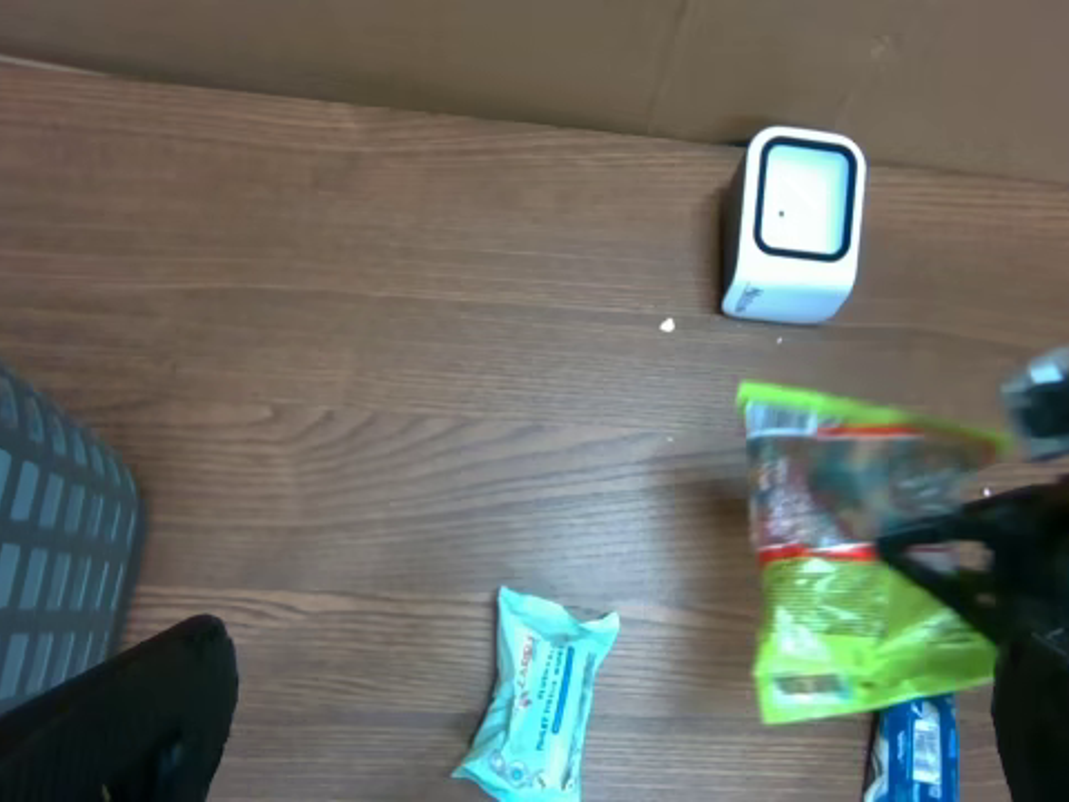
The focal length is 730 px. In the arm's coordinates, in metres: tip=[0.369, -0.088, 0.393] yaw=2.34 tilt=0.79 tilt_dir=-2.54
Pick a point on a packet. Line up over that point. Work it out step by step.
Packet: pixel (522, 765)
Where the gripper would land: (501, 644)
Offset right in the picture ≈ 0.016 m
Offset up in the picture ≈ -0.067 m
Picture right, in the arm's axes = (cos(yaw), sin(yaw)) = (cos(2.34), sin(2.34)) = (-0.696, 0.718)
Picture up, in the arm's axes = (-sin(yaw), cos(yaw)) = (-0.718, -0.696)
Move = offset right × picture right + offset up × picture up = 0.016 × (-0.696, 0.718) + (-0.067) × (-0.718, -0.696) = (0.037, 0.058) m
Target = tip + move = (0.369, -0.088) + (0.037, 0.058) = (0.406, -0.030) m
Length of the move = √(0.037² + 0.058²) = 0.069 m
Lined up before the move (within 0.02 m)? 0.069 ≥ 0.02, so no
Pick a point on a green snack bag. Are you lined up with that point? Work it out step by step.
Green snack bag: pixel (862, 466)
Where the gripper would land: (501, 644)
Offset right in the picture ≈ 0.176 m
Offset up in the picture ≈ 0.090 m
Picture right, in the arm's axes = (cos(yaw), sin(yaw)) = (cos(2.34), sin(2.34)) = (-0.696, 0.718)
Picture up, in the arm's axes = (-sin(yaw), cos(yaw)) = (-0.718, -0.696)
Move = offset right × picture right + offset up × picture up = 0.176 × (-0.696, 0.718) + 0.090 × (-0.718, -0.696) = (-0.187, 0.064) m
Target = tip + move = (0.369, -0.088) + (-0.187, 0.064) = (0.182, -0.024) m
Length of the move = √((-0.187)² + 0.064²) = 0.198 m
Lined up (within 0.02 m)? 0.198 ≥ 0.02, so no
